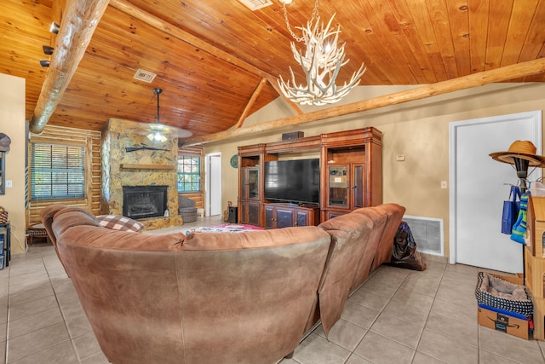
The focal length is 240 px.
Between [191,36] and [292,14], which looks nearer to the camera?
[292,14]

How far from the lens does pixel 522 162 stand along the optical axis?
7.45ft

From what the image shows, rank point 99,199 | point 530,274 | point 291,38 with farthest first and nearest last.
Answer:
point 99,199 → point 291,38 → point 530,274

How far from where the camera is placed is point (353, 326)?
1.97 metres

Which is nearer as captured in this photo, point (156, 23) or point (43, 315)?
point (43, 315)

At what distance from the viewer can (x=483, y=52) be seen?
99.6 inches

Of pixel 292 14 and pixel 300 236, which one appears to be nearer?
pixel 300 236

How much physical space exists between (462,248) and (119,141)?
690cm

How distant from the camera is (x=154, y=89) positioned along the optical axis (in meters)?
4.85

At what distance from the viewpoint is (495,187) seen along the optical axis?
128 inches

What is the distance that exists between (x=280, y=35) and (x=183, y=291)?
3.16m

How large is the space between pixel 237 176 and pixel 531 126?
5773 millimetres

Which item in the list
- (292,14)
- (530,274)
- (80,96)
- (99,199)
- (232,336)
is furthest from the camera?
(99,199)

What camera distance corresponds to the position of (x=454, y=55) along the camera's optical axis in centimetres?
268

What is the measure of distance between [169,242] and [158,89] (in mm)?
4652

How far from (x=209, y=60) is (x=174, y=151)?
2.88 m

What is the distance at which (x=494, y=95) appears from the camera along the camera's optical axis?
3.22 meters

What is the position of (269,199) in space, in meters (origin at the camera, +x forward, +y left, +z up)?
(5.62, 0.07, -0.42)

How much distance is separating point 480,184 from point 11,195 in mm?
6945

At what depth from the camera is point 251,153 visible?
588 cm

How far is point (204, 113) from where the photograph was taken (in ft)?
20.1

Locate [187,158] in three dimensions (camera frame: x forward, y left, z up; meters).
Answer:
(7.86, 2.77, 0.78)

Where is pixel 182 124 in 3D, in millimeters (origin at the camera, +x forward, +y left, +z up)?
(6480, 2422, 1538)
